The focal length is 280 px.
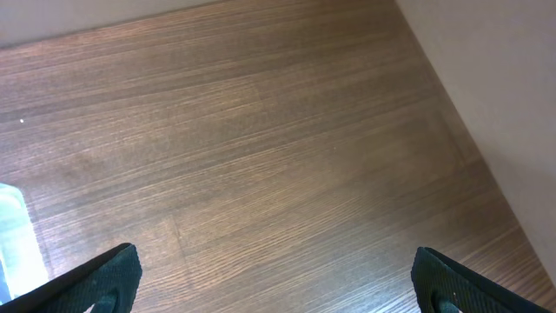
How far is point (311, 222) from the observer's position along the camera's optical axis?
38.7 centimetres

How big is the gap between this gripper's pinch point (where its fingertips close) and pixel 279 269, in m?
0.292

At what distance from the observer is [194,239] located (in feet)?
1.159

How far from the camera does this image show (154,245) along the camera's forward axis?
0.343 metres

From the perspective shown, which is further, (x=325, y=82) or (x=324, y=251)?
(x=325, y=82)

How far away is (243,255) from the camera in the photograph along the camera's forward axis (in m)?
0.360

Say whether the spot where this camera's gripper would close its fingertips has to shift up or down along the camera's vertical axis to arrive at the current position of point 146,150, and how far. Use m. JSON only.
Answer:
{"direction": "up", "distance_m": 0.041}

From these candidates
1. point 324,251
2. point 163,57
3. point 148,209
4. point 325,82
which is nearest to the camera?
point 148,209

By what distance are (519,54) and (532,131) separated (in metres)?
0.110

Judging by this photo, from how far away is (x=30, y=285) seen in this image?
1.015ft

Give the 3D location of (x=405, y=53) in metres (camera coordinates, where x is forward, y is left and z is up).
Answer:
(0.495, -0.230, 0.180)

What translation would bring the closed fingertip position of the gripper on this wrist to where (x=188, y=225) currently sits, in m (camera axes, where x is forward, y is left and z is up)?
(0.261, 0.110, -0.054)

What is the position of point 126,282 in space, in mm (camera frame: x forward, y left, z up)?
(87, 46, -39)

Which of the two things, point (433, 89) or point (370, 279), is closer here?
point (370, 279)

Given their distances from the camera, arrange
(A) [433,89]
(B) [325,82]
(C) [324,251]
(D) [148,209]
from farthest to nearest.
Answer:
(A) [433,89] > (B) [325,82] > (C) [324,251] > (D) [148,209]

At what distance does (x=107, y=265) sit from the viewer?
7.7cm

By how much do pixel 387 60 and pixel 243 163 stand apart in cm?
31.0

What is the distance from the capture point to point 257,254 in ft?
1.192

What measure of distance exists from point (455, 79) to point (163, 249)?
1.703 feet

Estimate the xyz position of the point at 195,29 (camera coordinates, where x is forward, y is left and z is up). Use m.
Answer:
(0.428, 0.121, 0.193)

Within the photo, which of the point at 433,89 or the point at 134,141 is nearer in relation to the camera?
the point at 134,141

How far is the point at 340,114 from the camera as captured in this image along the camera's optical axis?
43.9 centimetres

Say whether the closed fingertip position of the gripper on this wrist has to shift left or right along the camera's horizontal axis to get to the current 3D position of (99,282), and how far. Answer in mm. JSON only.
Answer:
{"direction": "left", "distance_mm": 46}

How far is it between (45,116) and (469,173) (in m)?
0.625

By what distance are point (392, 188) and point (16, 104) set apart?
0.521 meters

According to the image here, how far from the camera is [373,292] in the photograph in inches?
14.96

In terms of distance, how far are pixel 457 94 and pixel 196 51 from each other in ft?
1.429
